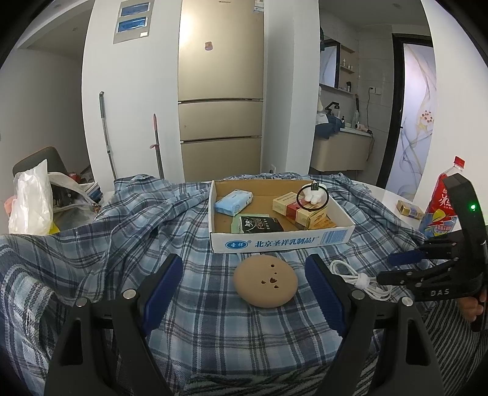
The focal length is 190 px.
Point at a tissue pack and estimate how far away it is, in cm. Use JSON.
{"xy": [233, 203], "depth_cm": 34.9}
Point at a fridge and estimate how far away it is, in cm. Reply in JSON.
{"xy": [221, 91], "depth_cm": 95.4}
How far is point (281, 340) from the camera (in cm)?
15.7
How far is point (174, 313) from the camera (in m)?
0.170
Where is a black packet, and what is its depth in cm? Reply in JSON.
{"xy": [259, 224], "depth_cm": 28.1}
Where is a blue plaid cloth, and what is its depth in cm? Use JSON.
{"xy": [128, 213], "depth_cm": 31.5}
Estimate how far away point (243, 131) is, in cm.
112.5
